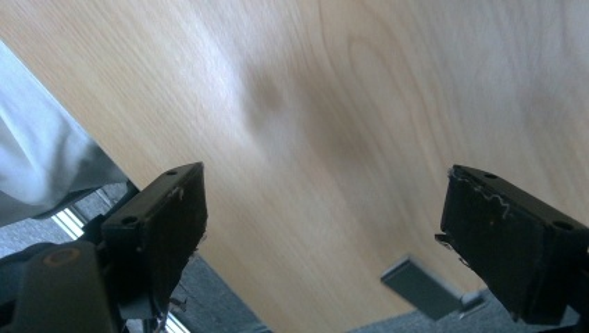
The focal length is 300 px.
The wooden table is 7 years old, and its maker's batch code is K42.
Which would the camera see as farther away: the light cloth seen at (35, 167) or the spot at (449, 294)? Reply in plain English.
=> Looks like the light cloth seen at (35, 167).
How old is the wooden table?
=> 7 years
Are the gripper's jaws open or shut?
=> Open
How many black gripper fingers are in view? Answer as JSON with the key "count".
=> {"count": 2}
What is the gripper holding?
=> Nothing
